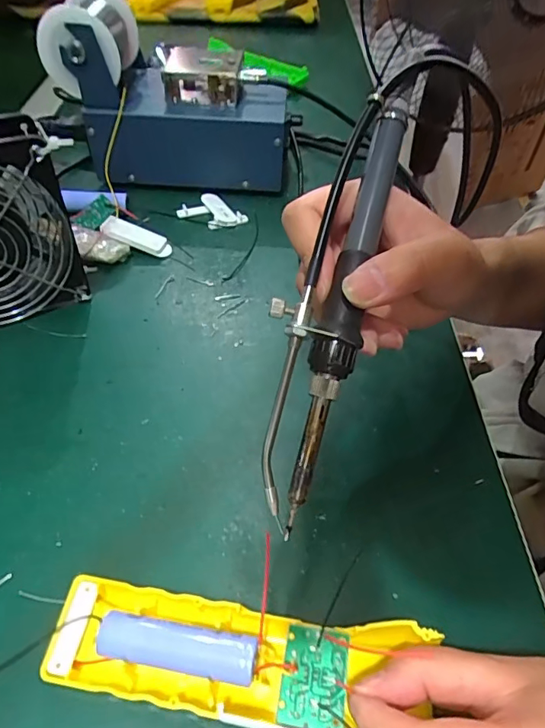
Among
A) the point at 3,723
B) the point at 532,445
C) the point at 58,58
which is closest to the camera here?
the point at 3,723

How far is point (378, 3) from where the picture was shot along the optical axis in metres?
0.59

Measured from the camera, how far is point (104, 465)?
11.17 inches

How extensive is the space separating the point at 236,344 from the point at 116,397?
0.301ft

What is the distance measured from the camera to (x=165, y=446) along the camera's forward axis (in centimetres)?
29.5

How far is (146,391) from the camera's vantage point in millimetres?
322

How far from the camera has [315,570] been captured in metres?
0.25

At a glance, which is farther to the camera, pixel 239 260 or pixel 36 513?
pixel 239 260

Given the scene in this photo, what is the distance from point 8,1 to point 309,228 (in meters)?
0.93

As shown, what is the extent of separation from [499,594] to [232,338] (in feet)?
0.75

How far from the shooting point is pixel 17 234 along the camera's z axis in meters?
0.32

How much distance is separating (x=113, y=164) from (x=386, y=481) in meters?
0.37

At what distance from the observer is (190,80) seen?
0.45 metres

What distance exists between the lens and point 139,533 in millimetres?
257

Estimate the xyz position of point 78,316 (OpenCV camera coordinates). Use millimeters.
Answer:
(-143, -35, 365)

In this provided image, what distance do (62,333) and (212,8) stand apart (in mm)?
736

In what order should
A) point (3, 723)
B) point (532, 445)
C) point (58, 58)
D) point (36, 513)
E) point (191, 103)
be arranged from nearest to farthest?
point (3, 723), point (36, 513), point (532, 445), point (58, 58), point (191, 103)

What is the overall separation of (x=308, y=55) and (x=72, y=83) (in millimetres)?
470

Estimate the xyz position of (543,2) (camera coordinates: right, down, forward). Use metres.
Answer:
(0.350, -0.466, 0.667)

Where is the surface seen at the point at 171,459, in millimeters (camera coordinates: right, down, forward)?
(-60, 57, 289)

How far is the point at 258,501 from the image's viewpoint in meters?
0.27

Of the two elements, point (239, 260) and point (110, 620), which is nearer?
point (110, 620)

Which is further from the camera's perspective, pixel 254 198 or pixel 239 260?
pixel 254 198
